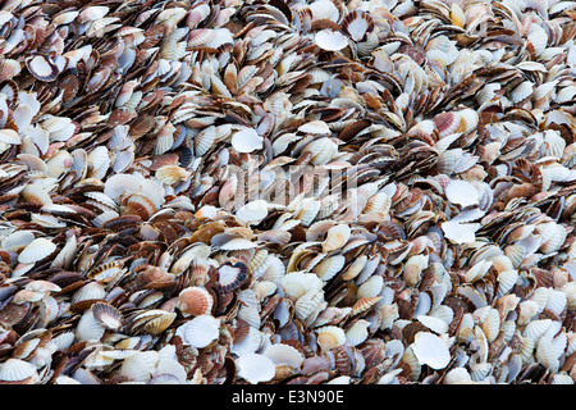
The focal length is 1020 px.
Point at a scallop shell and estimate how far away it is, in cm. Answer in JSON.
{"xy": [200, 331], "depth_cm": 249.4}
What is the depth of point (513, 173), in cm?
317.5
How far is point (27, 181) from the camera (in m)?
2.800
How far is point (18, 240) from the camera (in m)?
2.617
